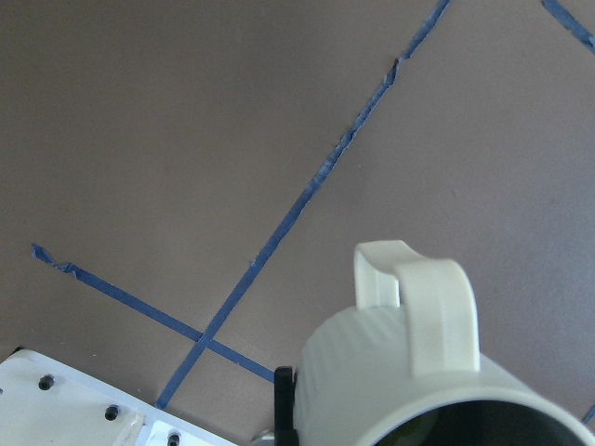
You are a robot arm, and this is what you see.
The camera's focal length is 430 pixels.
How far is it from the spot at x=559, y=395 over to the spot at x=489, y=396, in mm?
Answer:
Just about 351mm.
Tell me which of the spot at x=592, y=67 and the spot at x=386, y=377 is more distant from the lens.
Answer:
The spot at x=592, y=67 sits farther back.
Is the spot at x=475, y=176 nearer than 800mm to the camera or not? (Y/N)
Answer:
Y
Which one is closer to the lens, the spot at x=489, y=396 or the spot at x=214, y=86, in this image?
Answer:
The spot at x=489, y=396 sits closer.
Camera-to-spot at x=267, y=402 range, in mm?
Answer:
It's about 408mm away.
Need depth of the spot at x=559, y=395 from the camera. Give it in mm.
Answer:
Close to 448mm.
